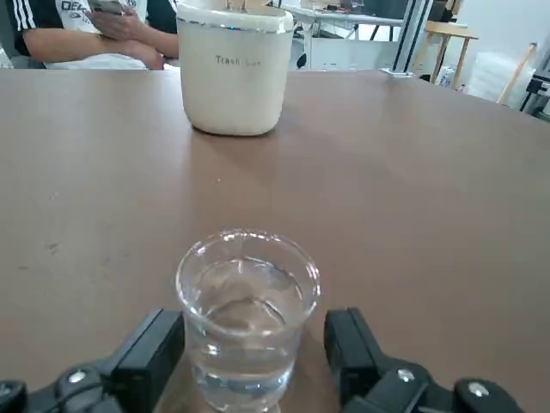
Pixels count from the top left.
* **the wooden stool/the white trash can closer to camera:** The white trash can
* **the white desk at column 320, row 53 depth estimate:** 247.9cm
